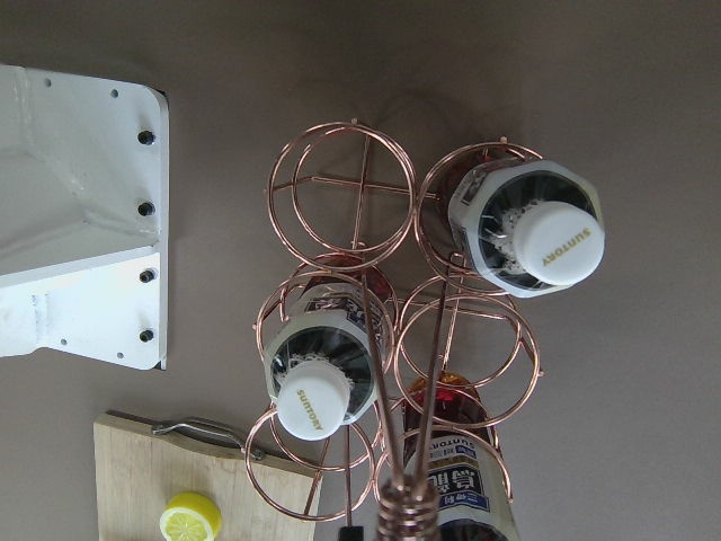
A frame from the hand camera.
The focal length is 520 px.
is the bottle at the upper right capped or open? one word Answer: Capped
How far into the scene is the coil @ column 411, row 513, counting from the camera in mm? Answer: About 171 millimeters
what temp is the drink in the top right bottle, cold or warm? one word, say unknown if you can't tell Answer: Unknown
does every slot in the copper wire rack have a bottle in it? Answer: No, some of the slots are empty.
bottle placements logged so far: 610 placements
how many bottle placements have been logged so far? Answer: 610 placements have been logged so far.
